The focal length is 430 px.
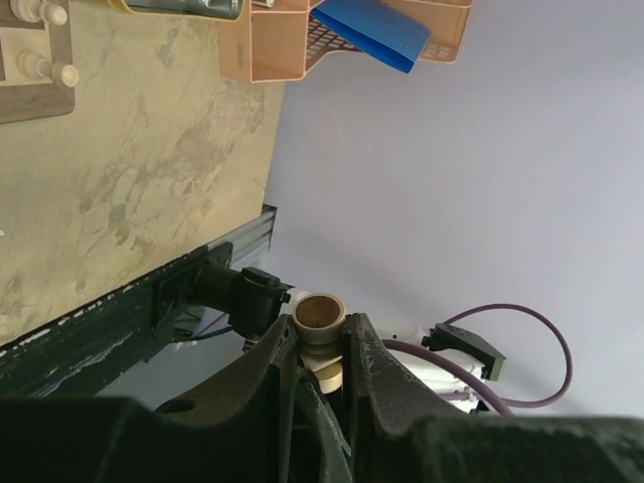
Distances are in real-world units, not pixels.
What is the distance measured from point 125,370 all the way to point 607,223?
791 millimetres

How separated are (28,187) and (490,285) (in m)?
0.741

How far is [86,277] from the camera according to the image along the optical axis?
0.429 m

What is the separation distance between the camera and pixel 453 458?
30 mm

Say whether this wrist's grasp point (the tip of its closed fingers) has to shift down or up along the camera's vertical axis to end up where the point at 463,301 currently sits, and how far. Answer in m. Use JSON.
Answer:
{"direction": "down", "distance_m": 0.093}

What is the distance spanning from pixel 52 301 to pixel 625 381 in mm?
953

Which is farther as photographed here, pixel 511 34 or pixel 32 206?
pixel 511 34

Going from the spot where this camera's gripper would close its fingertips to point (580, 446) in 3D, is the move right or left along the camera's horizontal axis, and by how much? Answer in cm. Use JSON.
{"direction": "right", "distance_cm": 1.7}

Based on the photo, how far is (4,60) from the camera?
269 mm

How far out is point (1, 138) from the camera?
308mm

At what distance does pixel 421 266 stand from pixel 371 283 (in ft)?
0.354

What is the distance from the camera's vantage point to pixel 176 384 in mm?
676

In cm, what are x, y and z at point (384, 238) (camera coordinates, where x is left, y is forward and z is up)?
(-12.6, 85.3, 0.5)

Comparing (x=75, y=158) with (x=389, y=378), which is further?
(x=75, y=158)

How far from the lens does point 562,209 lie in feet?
2.452

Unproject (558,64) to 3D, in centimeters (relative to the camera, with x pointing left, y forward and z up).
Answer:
(-39.4, 69.1, 29.3)

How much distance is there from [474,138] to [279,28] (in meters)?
0.399

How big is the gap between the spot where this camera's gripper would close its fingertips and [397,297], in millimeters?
753

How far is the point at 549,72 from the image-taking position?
69.8 cm

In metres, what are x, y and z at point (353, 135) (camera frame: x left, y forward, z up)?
(-0.061, 0.814, 0.199)

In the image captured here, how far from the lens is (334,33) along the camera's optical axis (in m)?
0.646

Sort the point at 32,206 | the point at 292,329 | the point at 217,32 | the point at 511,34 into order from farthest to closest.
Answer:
the point at 511,34 → the point at 217,32 → the point at 32,206 → the point at 292,329

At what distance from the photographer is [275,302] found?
1.886 ft

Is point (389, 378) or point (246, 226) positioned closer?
point (389, 378)

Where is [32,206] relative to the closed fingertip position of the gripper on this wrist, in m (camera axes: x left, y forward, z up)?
(0.225, 0.200, 0.053)

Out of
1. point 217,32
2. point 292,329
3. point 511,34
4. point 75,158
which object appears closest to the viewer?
point 292,329

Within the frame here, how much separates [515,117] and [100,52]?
2.090ft
